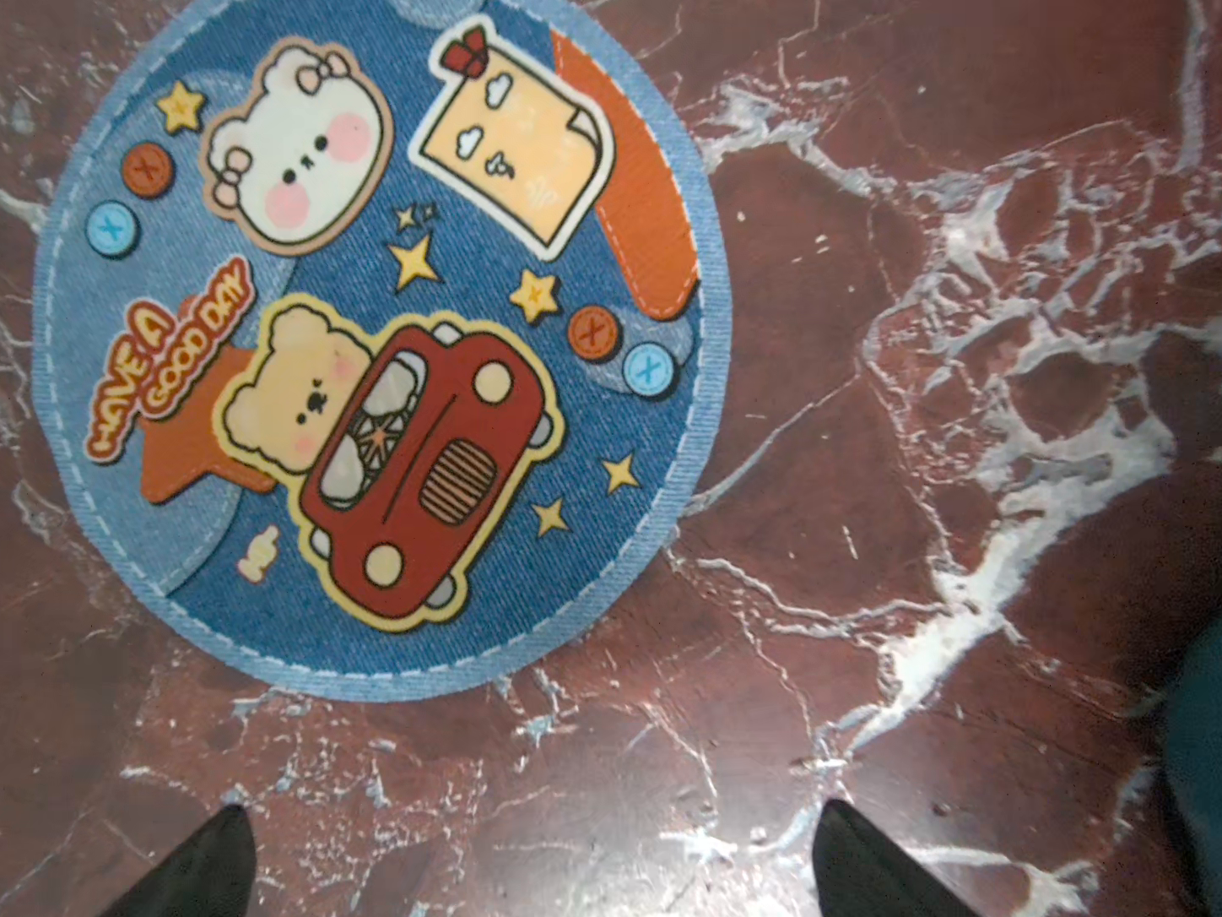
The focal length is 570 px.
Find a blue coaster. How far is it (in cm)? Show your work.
Pixel: (385, 290)
Edge pixels: (35, 350), (728, 350)
Size in pixels = 728 - 35 = 693 px
True size ≈ 18.1 cm
Depth = focal length · true size / size in pixels = 570 · 18.1 / 693 = 14.9 cm
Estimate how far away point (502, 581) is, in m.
0.146
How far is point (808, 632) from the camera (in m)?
0.147
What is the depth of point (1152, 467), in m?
0.147
